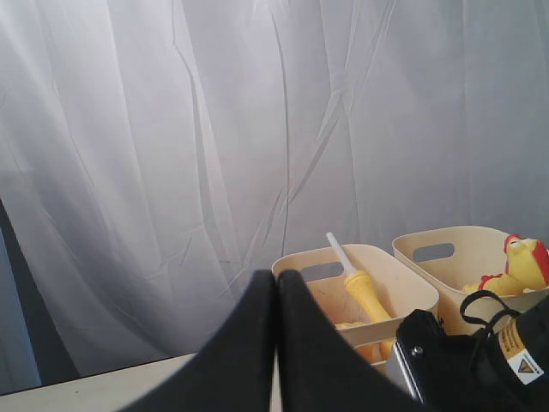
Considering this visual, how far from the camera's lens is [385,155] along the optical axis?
865 millimetres

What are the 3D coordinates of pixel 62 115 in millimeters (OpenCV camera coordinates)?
(-381, -129, 768)

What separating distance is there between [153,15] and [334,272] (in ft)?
1.826

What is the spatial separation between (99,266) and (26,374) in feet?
1.313

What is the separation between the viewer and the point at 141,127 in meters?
0.789

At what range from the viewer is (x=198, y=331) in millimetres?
918

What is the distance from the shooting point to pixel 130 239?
2.772 feet

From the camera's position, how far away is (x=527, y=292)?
48.9 cm

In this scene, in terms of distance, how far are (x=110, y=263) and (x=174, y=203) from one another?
0.644ft

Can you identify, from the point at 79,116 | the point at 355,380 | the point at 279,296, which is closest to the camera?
the point at 355,380

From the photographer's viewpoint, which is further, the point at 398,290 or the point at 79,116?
the point at 79,116

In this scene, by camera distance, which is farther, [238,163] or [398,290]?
[238,163]

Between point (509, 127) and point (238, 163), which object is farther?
point (509, 127)

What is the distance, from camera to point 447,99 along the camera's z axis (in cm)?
85.8

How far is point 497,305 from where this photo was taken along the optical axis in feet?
1.619

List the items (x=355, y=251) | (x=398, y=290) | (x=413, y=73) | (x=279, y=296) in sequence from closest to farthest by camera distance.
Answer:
(x=279, y=296)
(x=398, y=290)
(x=355, y=251)
(x=413, y=73)

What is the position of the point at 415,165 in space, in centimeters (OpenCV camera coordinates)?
(29.3, -4.5, 87.6)

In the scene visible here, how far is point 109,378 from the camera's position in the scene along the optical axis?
2.203ft

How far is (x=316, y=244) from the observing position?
88.2 centimetres

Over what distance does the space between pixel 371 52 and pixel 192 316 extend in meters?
0.653

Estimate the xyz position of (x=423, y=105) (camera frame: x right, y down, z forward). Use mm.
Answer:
(301, -164, 855)

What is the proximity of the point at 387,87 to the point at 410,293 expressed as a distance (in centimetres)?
43.2

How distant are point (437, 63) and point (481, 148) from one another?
0.660 feet
